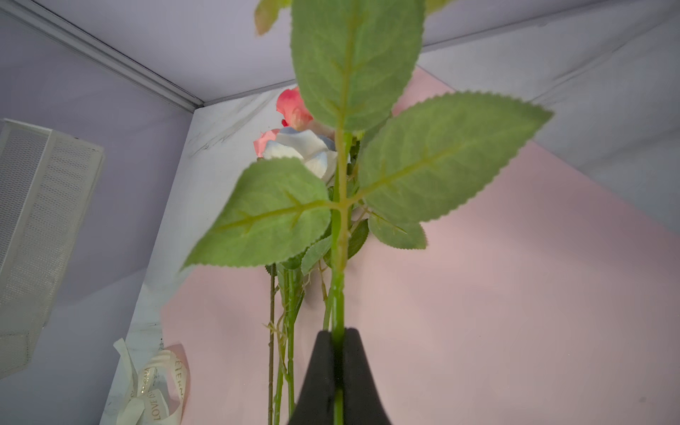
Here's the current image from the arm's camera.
Question: From the camera, how far is the spot at pixel [74, 313]? In mm, please.
Answer: 472

Question: From the camera, how far is the spot at pixel [342, 34]? In mm, please.
Answer: 66

Question: From the camera, how far is the spot at pixel [481, 286]? In mm, please.
Answer: 162

Question: From the camera, how far is the spot at pixel [266, 237]? In mm, please.
Answer: 78

